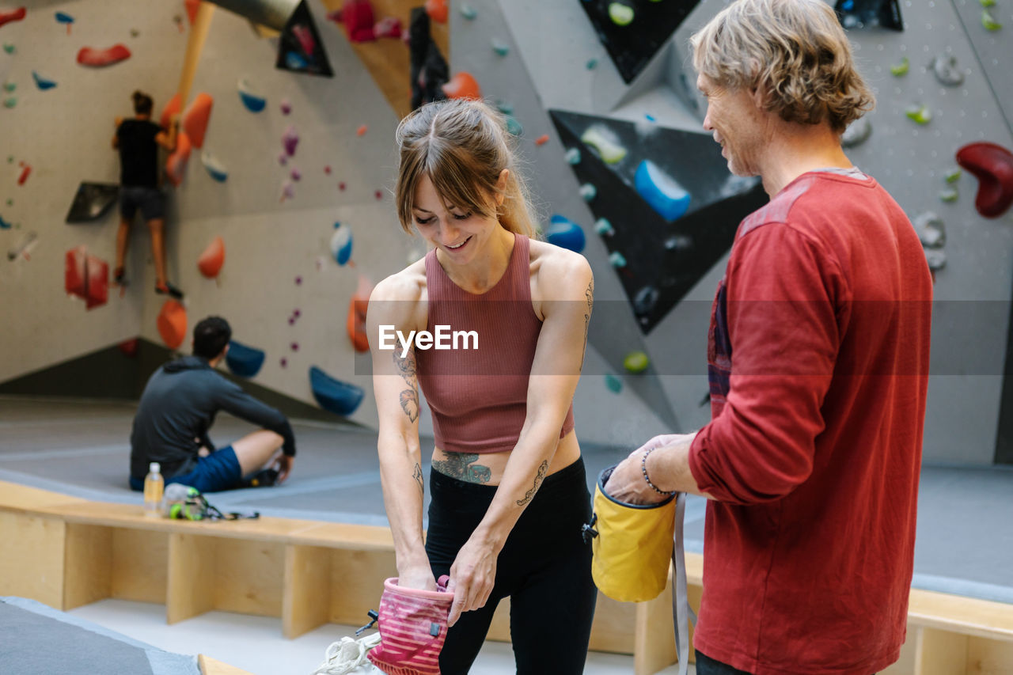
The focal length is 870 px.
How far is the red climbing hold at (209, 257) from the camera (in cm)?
683.6
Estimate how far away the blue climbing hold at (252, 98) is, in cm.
648.0
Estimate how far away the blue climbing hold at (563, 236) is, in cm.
508.6
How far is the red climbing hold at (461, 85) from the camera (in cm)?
515.2
